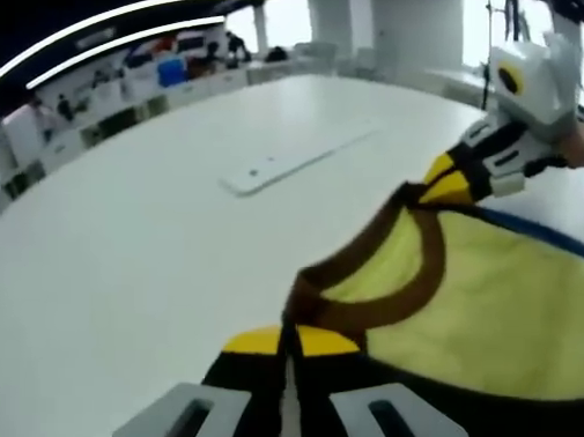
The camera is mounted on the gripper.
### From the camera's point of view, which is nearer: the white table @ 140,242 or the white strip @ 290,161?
the white table

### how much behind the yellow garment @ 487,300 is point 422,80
345.2 centimeters

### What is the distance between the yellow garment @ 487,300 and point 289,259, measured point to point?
13.9 centimeters

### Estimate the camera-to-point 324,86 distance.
68.5 centimeters

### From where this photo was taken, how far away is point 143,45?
389.8 centimeters

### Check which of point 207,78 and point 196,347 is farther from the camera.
point 207,78

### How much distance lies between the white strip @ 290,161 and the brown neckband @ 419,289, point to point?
19.9 centimeters

